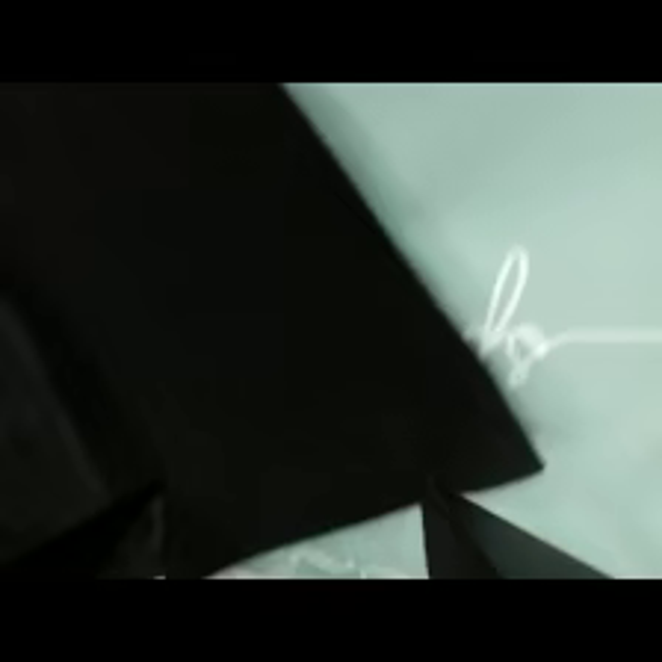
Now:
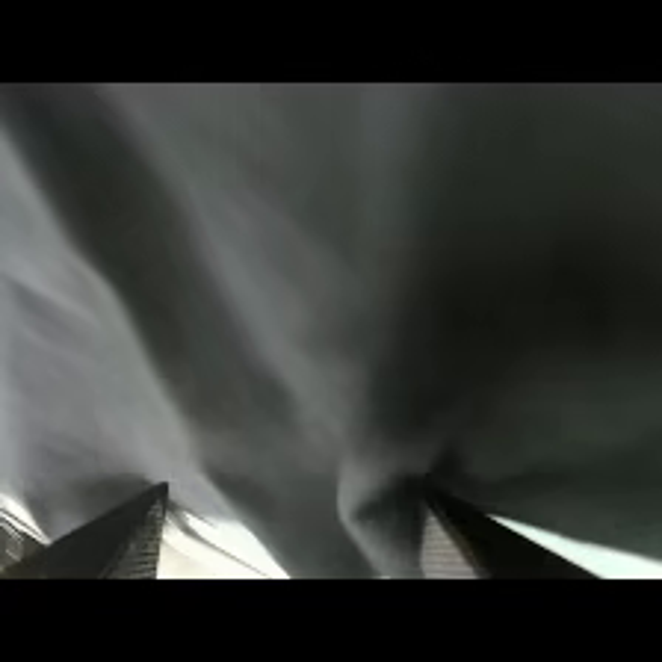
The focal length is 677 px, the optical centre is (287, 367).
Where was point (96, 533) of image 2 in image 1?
on the gripper
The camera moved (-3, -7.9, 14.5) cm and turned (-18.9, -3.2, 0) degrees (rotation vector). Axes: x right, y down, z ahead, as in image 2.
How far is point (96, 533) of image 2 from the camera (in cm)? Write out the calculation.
In image 1: it moves with the camera, so can't triangulate
Estimated depth ~ 15.3 cm
